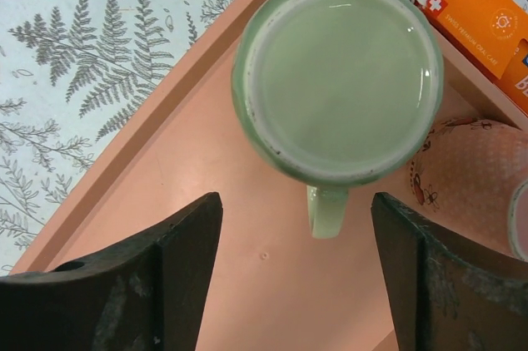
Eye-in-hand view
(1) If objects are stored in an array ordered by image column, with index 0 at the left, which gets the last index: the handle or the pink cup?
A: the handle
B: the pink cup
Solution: B
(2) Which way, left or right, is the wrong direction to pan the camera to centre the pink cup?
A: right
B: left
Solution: B
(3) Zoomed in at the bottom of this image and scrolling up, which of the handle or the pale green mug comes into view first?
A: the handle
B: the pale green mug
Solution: A
